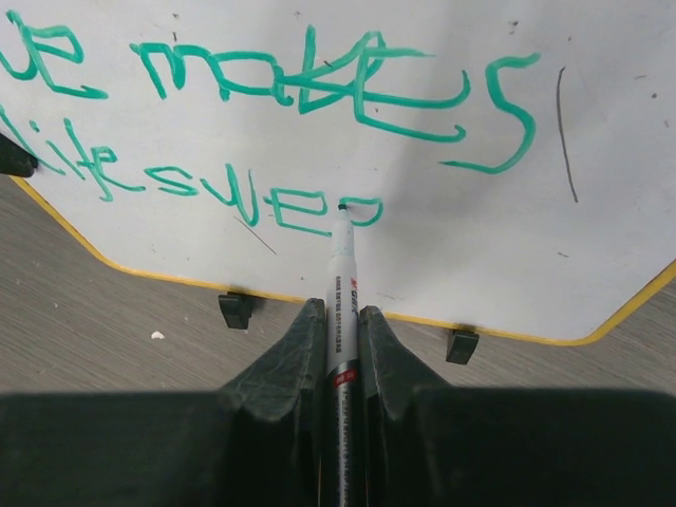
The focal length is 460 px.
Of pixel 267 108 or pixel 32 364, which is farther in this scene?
pixel 32 364

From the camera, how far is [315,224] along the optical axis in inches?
7.99

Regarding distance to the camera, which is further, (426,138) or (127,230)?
(127,230)

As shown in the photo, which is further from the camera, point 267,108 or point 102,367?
point 102,367

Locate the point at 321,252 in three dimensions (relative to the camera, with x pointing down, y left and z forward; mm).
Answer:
(0, 8, 225)

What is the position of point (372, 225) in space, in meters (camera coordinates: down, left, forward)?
(-0.012, -0.015, 0.194)

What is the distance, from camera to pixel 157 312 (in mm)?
328

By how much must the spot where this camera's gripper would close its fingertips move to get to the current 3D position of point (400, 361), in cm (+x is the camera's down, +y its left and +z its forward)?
(0.3, -1.1, -5.4)

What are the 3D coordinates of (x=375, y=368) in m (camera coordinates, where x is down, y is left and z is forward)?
(0.023, -0.008, 0.092)

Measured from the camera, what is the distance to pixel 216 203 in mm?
206

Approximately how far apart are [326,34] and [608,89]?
74 millimetres

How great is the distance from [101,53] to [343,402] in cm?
12.8

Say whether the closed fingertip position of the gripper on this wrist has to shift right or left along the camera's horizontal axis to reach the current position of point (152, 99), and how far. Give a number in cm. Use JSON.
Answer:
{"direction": "left", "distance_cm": 6.5}

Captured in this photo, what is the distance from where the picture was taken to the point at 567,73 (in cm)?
11.4

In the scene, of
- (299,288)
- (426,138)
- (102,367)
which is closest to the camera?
(426,138)

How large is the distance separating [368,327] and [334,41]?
0.077m

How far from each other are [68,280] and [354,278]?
0.908 feet

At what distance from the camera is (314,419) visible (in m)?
0.088

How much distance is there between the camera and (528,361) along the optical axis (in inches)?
11.13

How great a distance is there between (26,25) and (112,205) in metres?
0.100

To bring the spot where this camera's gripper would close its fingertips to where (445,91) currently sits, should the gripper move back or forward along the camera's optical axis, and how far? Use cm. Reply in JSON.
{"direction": "back", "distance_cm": 2.2}

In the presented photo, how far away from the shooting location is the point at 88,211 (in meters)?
0.241

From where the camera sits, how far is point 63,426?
0.033m

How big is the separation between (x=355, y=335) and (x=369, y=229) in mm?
81

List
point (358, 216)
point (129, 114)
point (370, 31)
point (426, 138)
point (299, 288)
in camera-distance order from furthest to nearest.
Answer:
point (299, 288), point (358, 216), point (129, 114), point (426, 138), point (370, 31)

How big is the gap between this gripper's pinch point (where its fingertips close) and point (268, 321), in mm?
173

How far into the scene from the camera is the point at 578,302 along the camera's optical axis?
0.209 m
